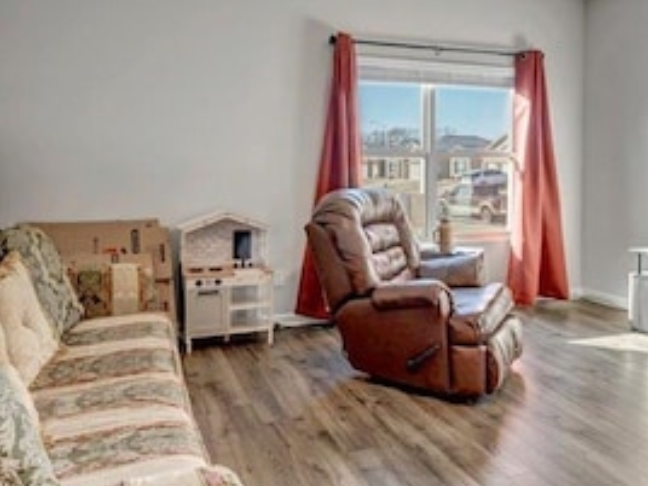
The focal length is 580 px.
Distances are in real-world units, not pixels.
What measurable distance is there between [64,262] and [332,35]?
2.44 meters

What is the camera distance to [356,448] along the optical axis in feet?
8.49

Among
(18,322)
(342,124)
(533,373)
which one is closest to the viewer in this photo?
(18,322)

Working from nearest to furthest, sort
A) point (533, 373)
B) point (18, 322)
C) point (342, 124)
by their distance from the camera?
1. point (18, 322)
2. point (533, 373)
3. point (342, 124)

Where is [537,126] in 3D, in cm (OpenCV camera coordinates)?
(176, -99, 475)

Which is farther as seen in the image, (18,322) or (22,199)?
(22,199)

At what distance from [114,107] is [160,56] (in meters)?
0.45

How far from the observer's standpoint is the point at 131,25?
359 cm

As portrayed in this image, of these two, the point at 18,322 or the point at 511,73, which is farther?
the point at 511,73

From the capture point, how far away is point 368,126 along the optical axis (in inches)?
175

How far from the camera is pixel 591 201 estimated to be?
16.8ft

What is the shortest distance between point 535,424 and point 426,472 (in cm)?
71

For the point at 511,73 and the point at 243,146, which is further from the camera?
the point at 511,73

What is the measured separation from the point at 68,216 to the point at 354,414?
2.15m

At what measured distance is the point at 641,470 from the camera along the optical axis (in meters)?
2.43

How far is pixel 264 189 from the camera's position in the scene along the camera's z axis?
13.5 ft

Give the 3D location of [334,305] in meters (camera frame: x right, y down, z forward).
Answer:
(0.05, 0.32, 3.29)

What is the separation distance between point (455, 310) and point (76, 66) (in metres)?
2.71

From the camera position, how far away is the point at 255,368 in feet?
11.5

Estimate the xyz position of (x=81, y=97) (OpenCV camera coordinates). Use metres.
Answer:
(-1.55, -0.95, 3.56)

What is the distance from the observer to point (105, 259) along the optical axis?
2955 millimetres

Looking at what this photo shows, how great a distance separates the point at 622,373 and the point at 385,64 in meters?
2.56

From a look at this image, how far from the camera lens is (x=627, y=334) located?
4.16 metres
